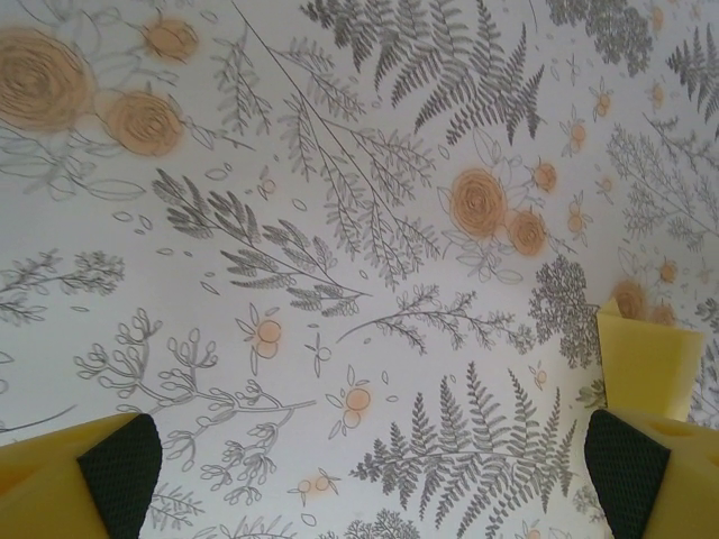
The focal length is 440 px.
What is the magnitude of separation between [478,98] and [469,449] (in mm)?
204

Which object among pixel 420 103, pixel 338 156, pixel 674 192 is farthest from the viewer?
pixel 674 192

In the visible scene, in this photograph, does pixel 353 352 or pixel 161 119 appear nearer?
pixel 161 119

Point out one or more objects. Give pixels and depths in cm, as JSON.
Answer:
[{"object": "paper", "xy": [648, 359], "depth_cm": 28.8}]

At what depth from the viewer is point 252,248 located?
201 millimetres

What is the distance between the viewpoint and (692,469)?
0.211ft

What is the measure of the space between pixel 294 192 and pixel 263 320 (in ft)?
0.204

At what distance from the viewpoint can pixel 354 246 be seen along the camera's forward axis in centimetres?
22.2

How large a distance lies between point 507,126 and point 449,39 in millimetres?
61

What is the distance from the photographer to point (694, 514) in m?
0.064

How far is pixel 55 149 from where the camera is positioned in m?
0.170

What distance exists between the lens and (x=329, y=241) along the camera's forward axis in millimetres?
217

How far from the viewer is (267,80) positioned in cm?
20.5

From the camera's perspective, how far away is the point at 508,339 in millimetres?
263

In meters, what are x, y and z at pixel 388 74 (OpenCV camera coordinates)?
(0.013, -0.104, 0.231)

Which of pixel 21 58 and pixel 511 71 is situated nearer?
pixel 21 58

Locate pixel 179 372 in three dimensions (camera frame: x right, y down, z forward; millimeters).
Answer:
(-79, 44, 187)

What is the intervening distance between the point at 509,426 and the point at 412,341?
87 millimetres
